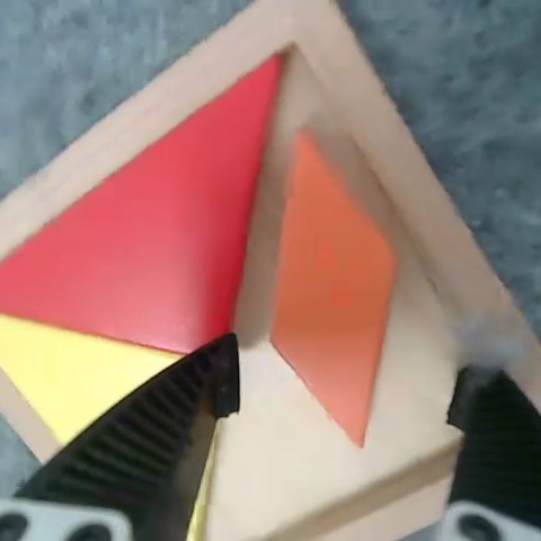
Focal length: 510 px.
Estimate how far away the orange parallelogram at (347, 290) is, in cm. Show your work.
Physical span ≈ 2.7 cm
Endpoints: (278, 281), (390, 297)
Apparent span = √((390 − 278)² + (297 − 281)²) = 113 px
Distance = focal length × physical span / apparent span = 510 × 2.7 / 113 = 12.2 cm
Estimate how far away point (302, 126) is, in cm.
11.7
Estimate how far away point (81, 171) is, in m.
0.128
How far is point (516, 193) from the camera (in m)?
0.111
